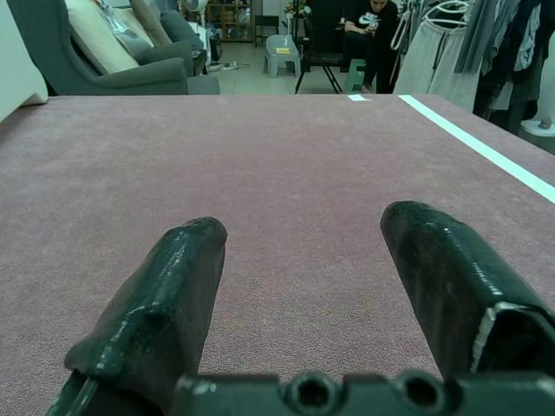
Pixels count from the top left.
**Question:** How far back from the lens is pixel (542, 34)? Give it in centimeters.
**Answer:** 151.9 centimeters

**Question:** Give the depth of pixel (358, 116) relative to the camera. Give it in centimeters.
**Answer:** 56.0 centimeters

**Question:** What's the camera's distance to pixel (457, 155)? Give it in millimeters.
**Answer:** 440 millimeters

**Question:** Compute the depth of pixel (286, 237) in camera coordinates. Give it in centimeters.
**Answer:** 27.6 centimeters

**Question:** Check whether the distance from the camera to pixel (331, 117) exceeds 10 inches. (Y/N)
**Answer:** Y

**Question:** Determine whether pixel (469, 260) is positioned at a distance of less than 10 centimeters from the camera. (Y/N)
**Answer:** Y

